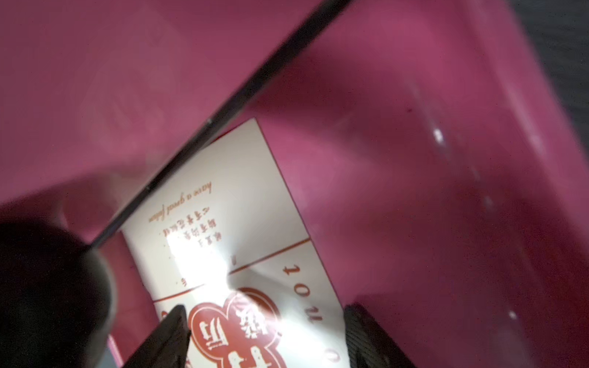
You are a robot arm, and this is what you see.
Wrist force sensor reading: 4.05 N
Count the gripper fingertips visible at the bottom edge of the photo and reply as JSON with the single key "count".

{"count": 2}

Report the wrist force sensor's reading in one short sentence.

The wrist force sensor reads 4.05 N.

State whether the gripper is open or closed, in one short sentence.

The gripper is open.

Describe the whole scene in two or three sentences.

A pale card printed with reddish-brown writing and a flower-like emblem lies inside a glossy pink container. A thin dark rod crosses the view above it, leading to a dark rounded object at the lower left. Two dark gripper fingertips show at the bottom edge.

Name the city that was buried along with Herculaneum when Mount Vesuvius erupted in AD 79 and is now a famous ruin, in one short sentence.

The city was Pompeii.

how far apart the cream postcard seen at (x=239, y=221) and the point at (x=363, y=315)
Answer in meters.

Roughly 0.059 metres.

